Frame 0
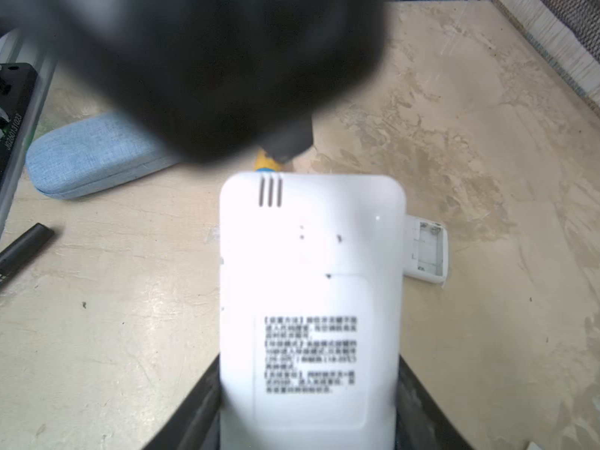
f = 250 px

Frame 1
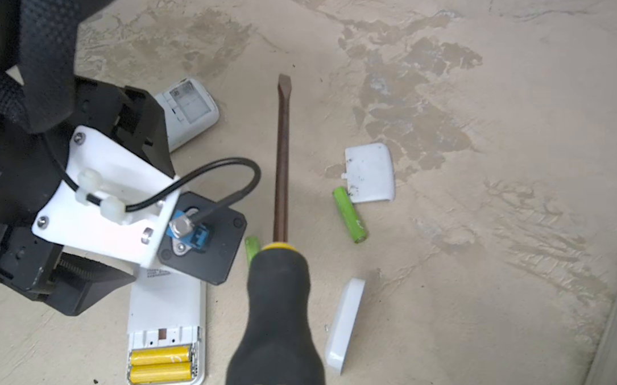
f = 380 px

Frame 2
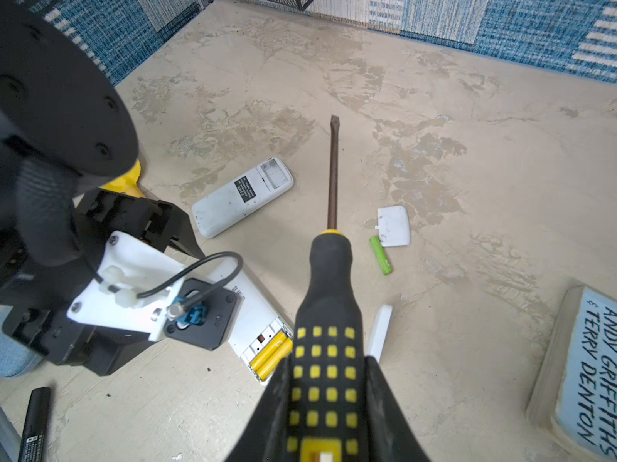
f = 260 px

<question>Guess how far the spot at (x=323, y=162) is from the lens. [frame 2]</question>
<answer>36.5 cm.</answer>
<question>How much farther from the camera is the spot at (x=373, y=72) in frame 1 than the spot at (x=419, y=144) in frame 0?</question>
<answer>6.9 cm.</answer>
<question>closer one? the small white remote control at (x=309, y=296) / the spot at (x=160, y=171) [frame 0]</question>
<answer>The small white remote control at (x=309, y=296).</answer>
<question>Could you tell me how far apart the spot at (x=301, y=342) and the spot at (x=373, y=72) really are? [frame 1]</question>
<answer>32.0 cm.</answer>
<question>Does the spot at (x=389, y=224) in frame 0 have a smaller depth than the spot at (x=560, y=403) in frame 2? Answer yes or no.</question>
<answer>Yes.</answer>
